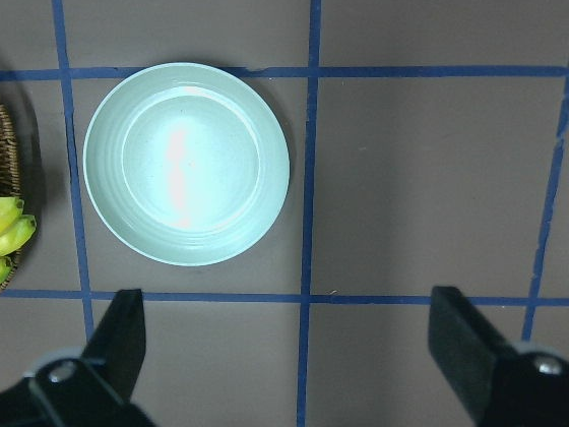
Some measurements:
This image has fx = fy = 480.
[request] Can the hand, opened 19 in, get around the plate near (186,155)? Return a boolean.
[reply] True
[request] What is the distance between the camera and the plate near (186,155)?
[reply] Approximately 0.467 m
